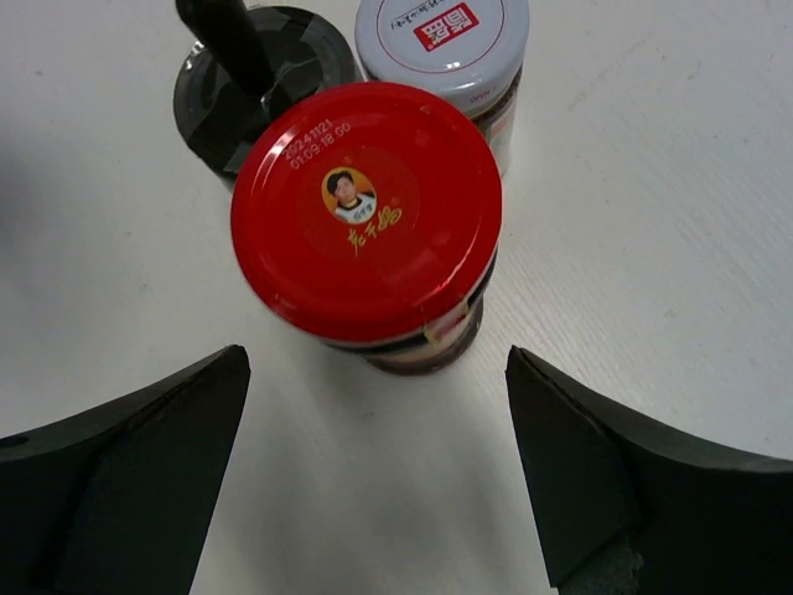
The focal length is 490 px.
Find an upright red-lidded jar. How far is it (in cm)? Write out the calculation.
Pixel: (369, 211)
Edges: (336, 348), (396, 83)
Size in pixels = √((396 − 336)² + (348 − 83)²) = 272 px
Real size ≈ 6.6 cm
Distance = focal length × real size / size in pixels = 490 × 6.6 / 272 = 11.9 cm
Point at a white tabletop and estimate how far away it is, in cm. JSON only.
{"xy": [670, 185], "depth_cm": 23.9}
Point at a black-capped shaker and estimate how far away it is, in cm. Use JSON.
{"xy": [254, 82], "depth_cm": 14.5}
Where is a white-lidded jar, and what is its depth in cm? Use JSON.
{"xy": [442, 37], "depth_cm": 16.4}
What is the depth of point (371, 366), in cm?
23.9
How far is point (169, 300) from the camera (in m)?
0.261
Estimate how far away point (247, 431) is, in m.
0.240
